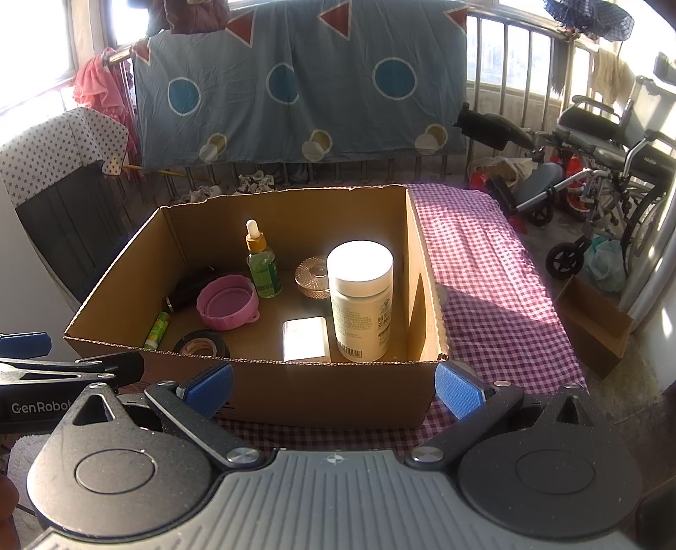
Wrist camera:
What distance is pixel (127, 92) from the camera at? 120.2 centimeters
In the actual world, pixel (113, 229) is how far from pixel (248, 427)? 125.5 centimeters
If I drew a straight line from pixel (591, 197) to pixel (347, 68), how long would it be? 110.9 centimeters
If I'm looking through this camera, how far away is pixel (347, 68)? 115.5 centimeters
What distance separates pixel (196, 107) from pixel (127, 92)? 48.8 centimeters
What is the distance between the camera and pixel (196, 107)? 127.3 centimeters
